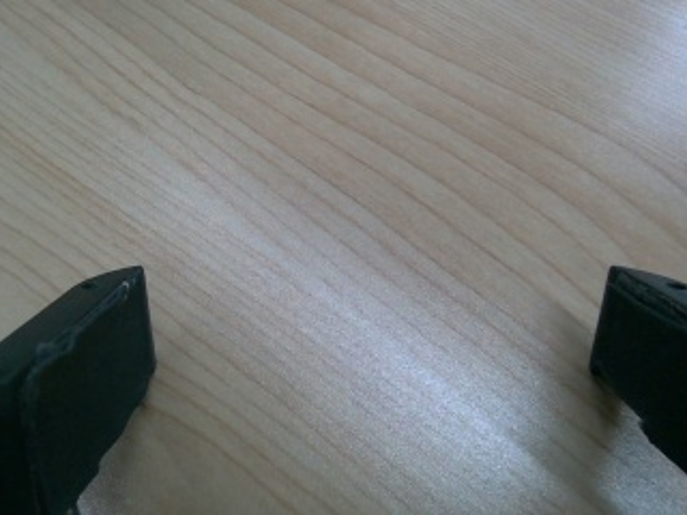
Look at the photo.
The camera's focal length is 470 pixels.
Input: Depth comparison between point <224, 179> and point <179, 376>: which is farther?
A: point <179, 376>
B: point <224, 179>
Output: B
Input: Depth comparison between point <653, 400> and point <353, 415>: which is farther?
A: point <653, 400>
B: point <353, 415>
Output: B
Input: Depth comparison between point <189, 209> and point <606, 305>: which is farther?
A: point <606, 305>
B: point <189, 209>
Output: B
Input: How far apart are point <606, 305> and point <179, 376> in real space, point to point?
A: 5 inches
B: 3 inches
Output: B
